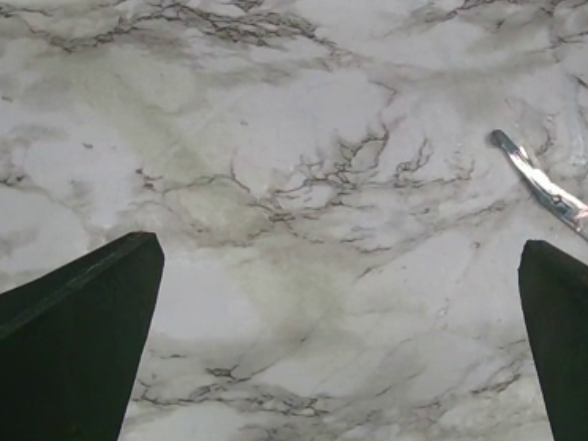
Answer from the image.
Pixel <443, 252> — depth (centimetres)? That's 36.3 cm.
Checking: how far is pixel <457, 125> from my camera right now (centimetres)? 37.1 cm from the camera.
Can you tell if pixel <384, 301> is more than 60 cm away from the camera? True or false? false
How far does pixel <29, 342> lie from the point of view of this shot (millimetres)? It's 97 mm away.
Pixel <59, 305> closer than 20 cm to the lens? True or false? true
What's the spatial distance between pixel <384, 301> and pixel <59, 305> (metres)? Looks like 0.273 m.
